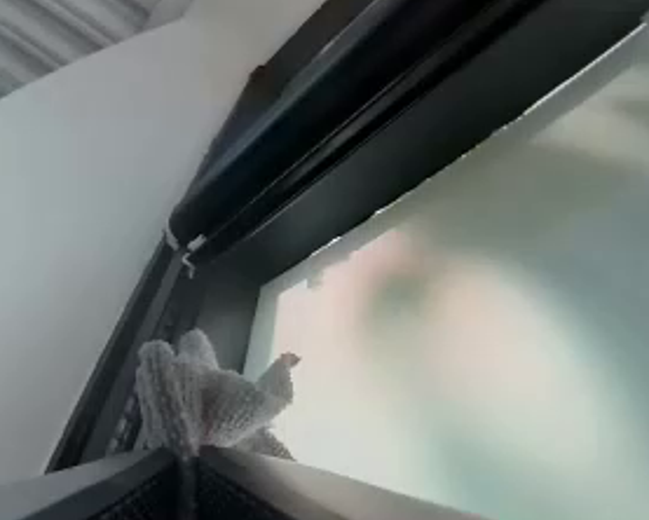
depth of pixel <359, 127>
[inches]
9.1 inches
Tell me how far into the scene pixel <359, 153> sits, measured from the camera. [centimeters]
24.8 centimeters
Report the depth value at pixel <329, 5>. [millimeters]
919 millimeters
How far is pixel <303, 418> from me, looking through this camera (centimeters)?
21.3 centimeters
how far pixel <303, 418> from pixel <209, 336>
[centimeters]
10.3 centimeters
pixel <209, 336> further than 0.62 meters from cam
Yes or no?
No
